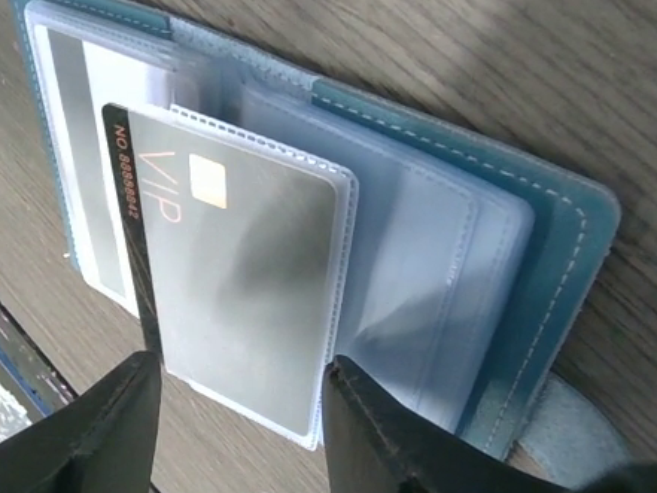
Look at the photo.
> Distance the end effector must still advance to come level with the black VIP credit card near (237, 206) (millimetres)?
14 millimetres
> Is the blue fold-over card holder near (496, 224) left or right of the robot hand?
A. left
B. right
B
